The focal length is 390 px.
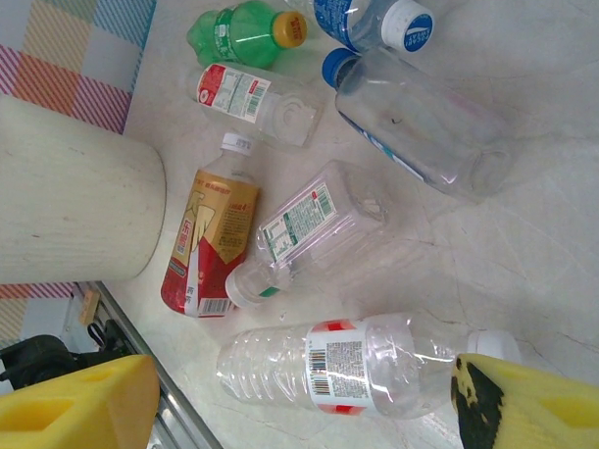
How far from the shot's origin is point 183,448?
438mm

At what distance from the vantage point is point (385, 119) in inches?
9.53

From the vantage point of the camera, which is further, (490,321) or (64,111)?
(64,111)

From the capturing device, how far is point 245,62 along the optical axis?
392 mm

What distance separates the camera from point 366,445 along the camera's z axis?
0.931 ft

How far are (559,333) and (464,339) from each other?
53 mm

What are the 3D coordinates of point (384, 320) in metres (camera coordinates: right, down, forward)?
(0.053, 0.060, 0.241)

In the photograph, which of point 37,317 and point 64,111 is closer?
point 64,111

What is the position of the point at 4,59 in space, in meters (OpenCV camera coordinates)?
(-0.465, -0.261, 0.603)

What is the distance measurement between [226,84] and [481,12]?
0.220 meters

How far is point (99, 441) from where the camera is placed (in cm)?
6.8

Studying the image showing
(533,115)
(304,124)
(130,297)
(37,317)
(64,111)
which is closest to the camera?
(533,115)

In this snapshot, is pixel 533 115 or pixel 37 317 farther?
pixel 37 317

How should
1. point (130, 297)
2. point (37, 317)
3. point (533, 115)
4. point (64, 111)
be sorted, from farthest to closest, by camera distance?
point (37, 317)
point (64, 111)
point (130, 297)
point (533, 115)

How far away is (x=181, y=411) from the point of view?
0.454 metres

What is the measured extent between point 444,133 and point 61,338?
861 mm

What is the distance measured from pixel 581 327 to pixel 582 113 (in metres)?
0.120

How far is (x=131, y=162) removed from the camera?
1.726 feet

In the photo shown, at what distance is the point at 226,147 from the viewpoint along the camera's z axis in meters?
0.380

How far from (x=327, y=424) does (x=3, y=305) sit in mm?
700

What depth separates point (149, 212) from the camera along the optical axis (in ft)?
1.726

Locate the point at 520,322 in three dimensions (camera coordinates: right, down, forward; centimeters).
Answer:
(13.0, 5.8, 22.6)

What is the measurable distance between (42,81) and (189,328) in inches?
19.86
